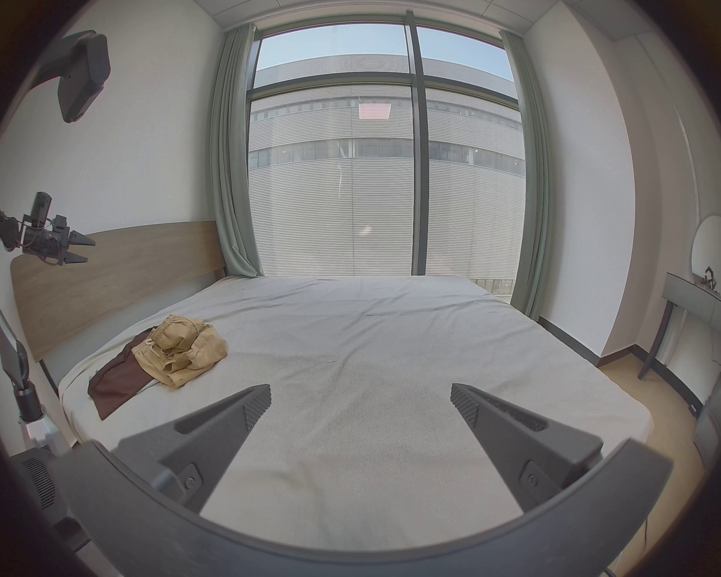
depth check: the point at column 397, row 281 vs the point at column 356, row 347, which is farther
=> Probably the point at column 397, row 281.
Tell me which of the point at column 248, row 326 and the point at column 306, row 144 is more distant from the lens.
=> I think the point at column 306, row 144.
How far off is the point at column 443, row 246 from the point at column 397, row 281?
=> About 0.51 meters.
What's the range from the camera to the point at column 502, row 179?
=> I'd estimate 1.25 meters.
Find the distance between the point at column 443, row 246 and the camera.
=> About 1.44 meters.
What's the depth of the point at column 291, row 148 in this frame?
=> 1.32 meters, roughly.
Estimate, in the real 3D scene, the distance from the point at column 248, row 326 to the point at column 356, row 347.
=> Approximately 0.45 meters.
